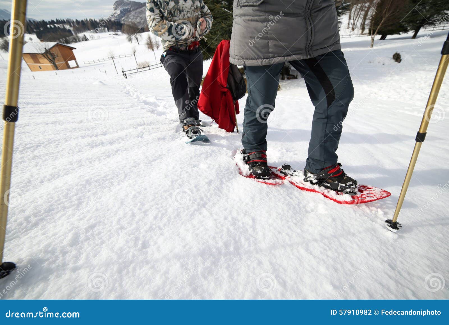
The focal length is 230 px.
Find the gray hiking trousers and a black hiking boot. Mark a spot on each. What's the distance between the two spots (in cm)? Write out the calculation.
Gray hiking trousers: at (321, 95), depth ≈ 122.6 cm
Black hiking boot: at (332, 179), depth ≈ 127.8 cm
Difference across the image ≈ 45.9 cm
Depth difference = 127.8 − 122.6 = 5.2 cm
Distance = √(difference across the image² + depth difference²) = √(45.9² + 5.2²) = 46.2 cm
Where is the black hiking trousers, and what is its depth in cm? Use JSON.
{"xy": [185, 80], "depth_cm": 193.8}
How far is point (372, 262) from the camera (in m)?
0.94
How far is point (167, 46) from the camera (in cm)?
186.6
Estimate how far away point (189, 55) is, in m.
1.96
